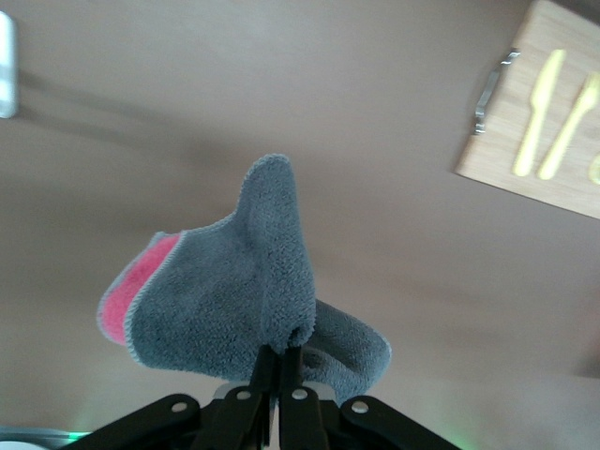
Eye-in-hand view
| pixel 365,229 vs pixel 446,334 farther | pixel 446,334 |
| closer to viewer pixel 244,170 vs pixel 132,23 | pixel 132,23 |
| depth of pixel 349,320 (millimetres) | 176 |
| true distance pixel 446,334 to pixel 365,229 (millimetres) | 290 |
| measured distance pixel 244,170 to pixel 132,23 (millimetres) | 202 |
